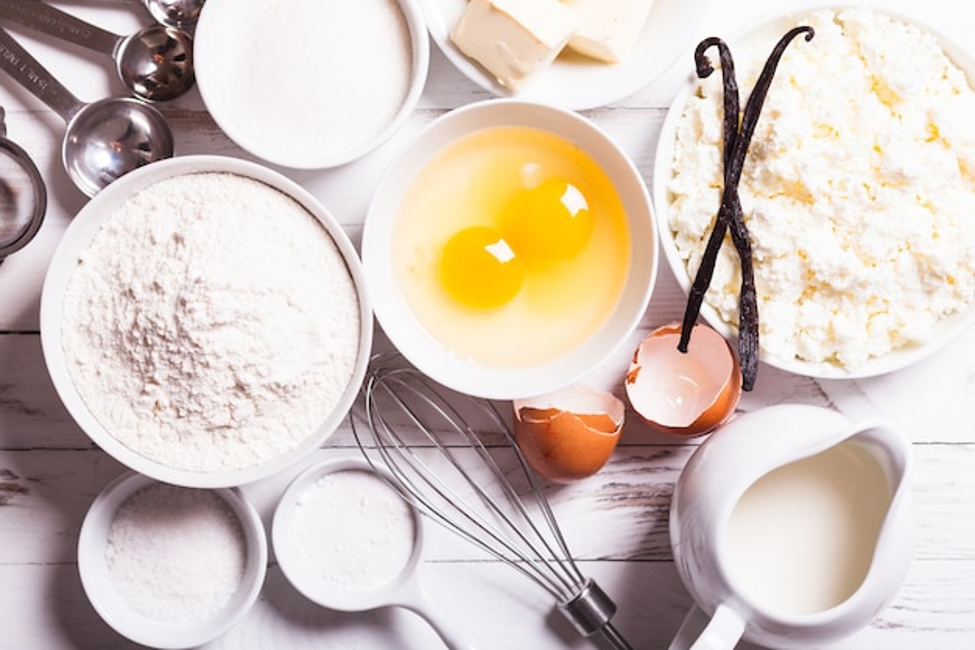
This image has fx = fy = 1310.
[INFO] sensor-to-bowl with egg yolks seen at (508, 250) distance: 538 mm
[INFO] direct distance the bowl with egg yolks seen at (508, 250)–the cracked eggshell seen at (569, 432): 81 mm
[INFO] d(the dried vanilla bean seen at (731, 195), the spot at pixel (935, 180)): 80 mm
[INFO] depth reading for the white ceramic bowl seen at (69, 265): 493 mm
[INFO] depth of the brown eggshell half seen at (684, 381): 533 mm
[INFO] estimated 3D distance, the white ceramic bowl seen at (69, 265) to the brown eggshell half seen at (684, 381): 245 mm
